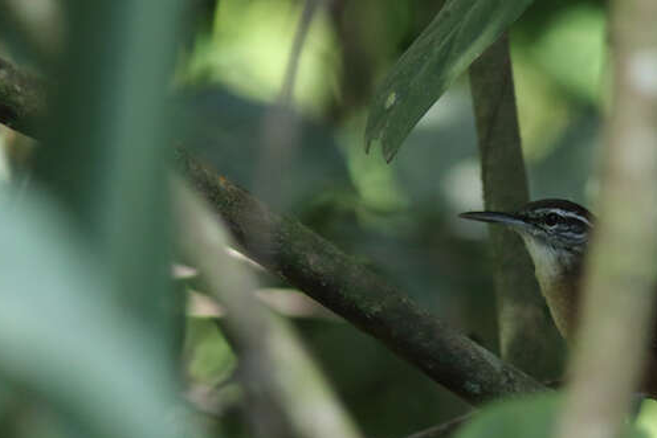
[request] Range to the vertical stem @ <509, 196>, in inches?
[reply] 23.2 inches
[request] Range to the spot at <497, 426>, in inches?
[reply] 10.7 inches
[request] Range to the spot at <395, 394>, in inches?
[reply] 25.1 inches
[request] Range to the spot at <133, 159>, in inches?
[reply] 9.5 inches
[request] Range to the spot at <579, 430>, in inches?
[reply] 9.8 inches
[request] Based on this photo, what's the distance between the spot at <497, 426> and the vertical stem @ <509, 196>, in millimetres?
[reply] 322 millimetres
